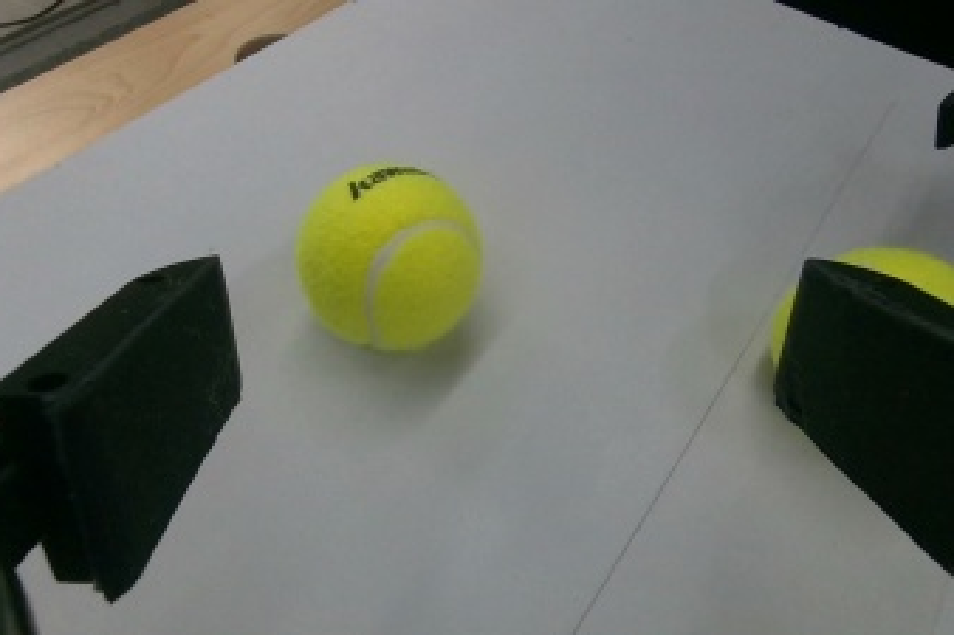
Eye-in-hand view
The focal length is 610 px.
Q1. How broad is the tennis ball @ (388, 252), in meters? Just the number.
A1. 0.062

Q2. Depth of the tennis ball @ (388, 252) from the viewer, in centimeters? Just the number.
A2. 19.3

